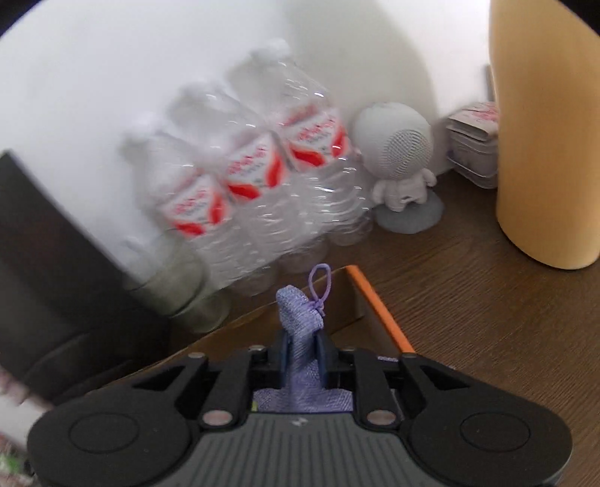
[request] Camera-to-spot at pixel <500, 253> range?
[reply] 0.217 m
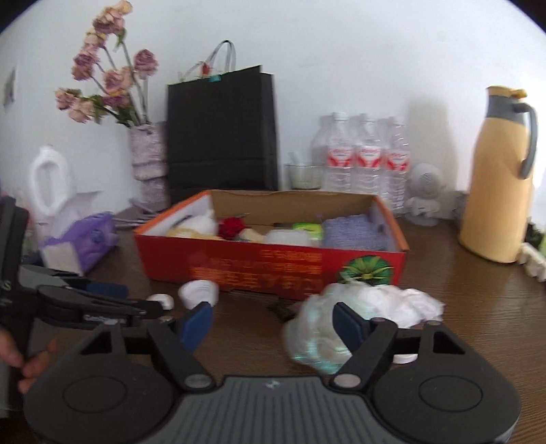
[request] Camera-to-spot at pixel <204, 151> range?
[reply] 0.511 m
